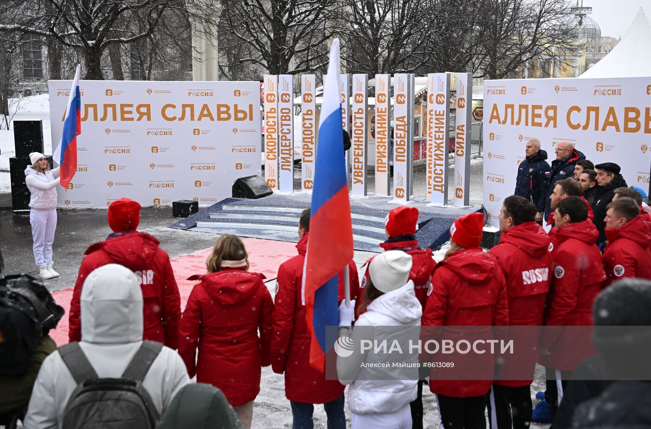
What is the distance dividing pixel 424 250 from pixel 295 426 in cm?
145

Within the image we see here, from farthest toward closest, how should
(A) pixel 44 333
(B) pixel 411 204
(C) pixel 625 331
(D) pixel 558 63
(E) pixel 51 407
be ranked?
(D) pixel 558 63 → (B) pixel 411 204 → (A) pixel 44 333 → (E) pixel 51 407 → (C) pixel 625 331

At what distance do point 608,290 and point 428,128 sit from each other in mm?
12301

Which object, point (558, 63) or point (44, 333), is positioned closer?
point (44, 333)

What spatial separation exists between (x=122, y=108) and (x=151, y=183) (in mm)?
1727

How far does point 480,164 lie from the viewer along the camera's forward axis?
2308cm

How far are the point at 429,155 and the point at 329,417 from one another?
10.4 metres

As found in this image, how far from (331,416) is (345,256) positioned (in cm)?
118

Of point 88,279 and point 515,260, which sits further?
point 515,260

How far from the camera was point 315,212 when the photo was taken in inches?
154

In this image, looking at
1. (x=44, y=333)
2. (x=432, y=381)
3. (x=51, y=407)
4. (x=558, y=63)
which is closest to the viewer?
(x=51, y=407)

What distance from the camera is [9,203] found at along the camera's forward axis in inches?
615

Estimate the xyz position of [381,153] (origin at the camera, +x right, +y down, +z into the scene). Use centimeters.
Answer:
(122, -131, 1489)

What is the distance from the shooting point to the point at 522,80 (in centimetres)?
1181

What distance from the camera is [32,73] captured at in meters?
41.9

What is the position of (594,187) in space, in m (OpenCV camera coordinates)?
(2.88, -0.29, 7.34)

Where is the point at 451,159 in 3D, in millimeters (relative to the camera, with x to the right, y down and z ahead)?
(4548, -1968, 24766)

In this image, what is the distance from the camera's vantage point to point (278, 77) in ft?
49.6

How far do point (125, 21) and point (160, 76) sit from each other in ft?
54.3

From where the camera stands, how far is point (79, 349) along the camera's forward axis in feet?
9.01

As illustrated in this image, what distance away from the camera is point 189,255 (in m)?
11.1

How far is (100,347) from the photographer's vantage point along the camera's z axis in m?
2.73

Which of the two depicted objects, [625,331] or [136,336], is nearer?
[625,331]
